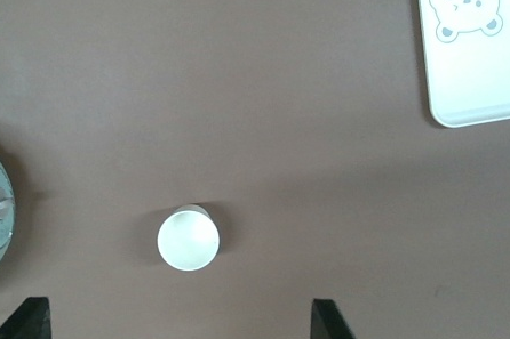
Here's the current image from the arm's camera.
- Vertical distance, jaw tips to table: 47 cm
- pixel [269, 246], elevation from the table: 0 cm
